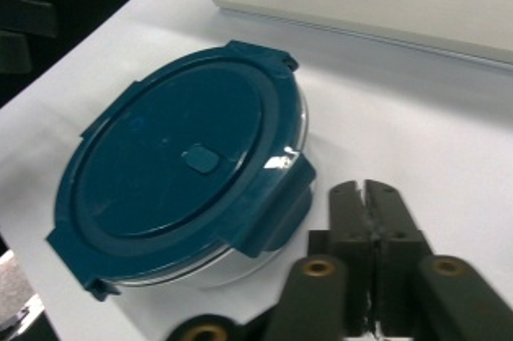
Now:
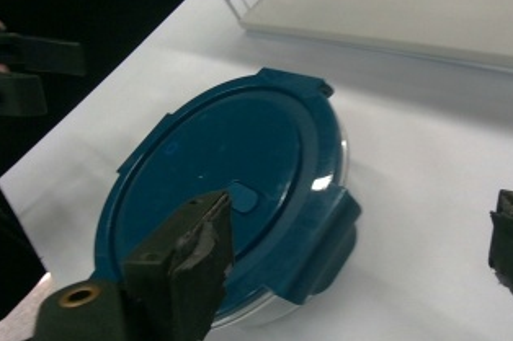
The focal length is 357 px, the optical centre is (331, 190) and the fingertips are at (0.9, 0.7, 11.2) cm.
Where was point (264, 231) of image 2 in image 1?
[222, 189]
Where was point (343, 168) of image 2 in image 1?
[301, 136]
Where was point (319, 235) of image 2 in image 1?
[274, 194]
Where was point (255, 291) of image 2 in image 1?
[211, 243]
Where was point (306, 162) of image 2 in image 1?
[266, 129]
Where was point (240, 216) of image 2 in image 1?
[201, 176]
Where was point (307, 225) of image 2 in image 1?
[263, 185]
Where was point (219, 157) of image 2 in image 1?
[184, 122]
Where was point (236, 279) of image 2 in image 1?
[194, 232]
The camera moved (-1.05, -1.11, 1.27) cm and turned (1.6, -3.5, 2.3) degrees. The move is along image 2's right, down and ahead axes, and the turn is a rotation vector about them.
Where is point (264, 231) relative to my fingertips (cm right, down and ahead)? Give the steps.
Same point in image 1: (222, 189)
Lens distortion: small
Without the rotation = (222, 189) rotated by (-1.6, 3.5, -2.3) degrees = (246, 203)
Shift in y = 203 - 231 = -28 px
Pixels from centre = 203 - 190 = 13 px
Depth = (focal length · move down - pixels from centre · move ahead) / shift = (357 · (-1.11) - 13 · 1.27) / (-28) = (-396.27 - 16.51) / (-28) = -412.78 / (-28) = 14.7 cm
Right of the camera = (x - centre x) · depth / focal length = (264 - 331) · 14.7 / 357 = -2.8 cm
Down from the camera = (y - centre y) · depth / focal length = (231 - 190) · 14.7 / 357 = 1.7 cm
From the fingertips = (right, down, depth) - fingertips = (-2.8, 1.7, 14.7) - (0.9, 0.7, 11.2) = (-3.7, 1.0, 3.5) cm
Would the fingertips close on that exact spot? no
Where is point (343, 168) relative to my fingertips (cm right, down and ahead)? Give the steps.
Same point in image 1: (301, 136)
Lens distortion: small
Without the rotation = (301, 136) rotated by (-1.6, 3.5, -2.3) degrees = (321, 147)
Shift in x = 321 - 343 = -22 px
Pixels from centre = 321 - 331 = -10 px
Depth = (focal length · move right - pixels from centre · move ahead) / shift = (357 · (-1.05) - (-10) · 1.27) / (-22) = (-374.85 - (-12.7)) / (-22) = -362.15 / (-22) = 16.5 cm
Right of the camera = (x - centre x) · depth / focal length = (343 - 331) · 16.5 / 357 = 0.6 cm
Down from the camera = (y - centre y) · depth / focal length = (168 - 190) · 16.5 / 357 = -1.0 cm
From the fingertips = (right, down, depth) - fingertips = (0.6, -1.0, 16.5) - (0.9, 0.7, 11.2) = (-0.3, -1.7, 5.3) cm
Would the fingertips close on that exact spot? no
